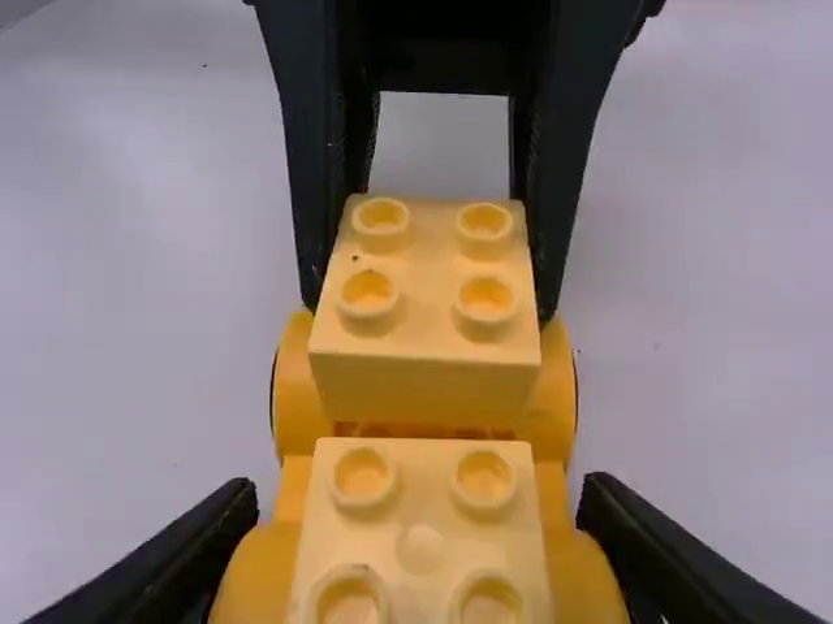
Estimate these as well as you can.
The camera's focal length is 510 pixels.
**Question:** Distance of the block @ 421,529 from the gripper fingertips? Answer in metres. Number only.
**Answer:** 0.03

